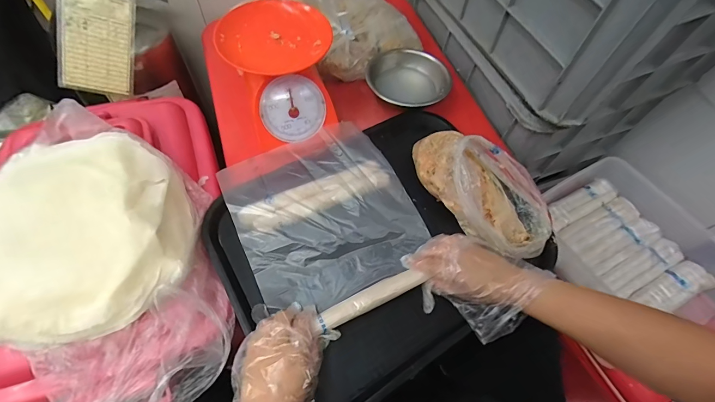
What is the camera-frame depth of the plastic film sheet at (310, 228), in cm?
50.5
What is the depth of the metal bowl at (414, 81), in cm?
62.1
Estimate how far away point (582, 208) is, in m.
0.683
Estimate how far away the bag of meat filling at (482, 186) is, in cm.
49.0
